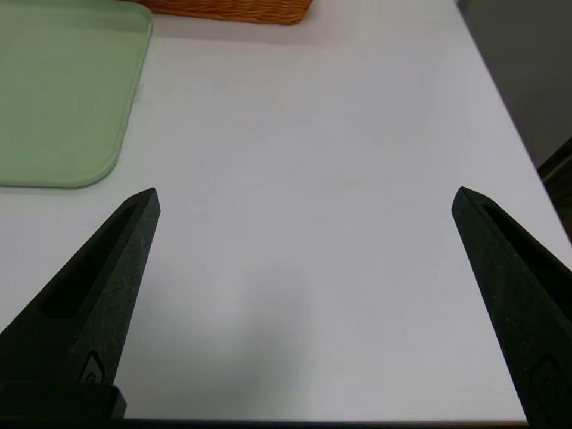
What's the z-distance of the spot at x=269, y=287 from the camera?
Roughly 28.7 centimetres from the viewpoint.

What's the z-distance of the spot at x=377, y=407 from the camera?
Roughly 25.3 centimetres from the viewpoint.

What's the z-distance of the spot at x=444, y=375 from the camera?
Roughly 26.8 centimetres from the viewpoint.

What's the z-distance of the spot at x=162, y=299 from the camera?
Roughly 27.3 centimetres from the viewpoint.

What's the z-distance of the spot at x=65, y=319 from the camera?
Roughly 7.0 centimetres from the viewpoint.

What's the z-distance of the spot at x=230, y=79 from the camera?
Roughly 40.1 centimetres from the viewpoint.

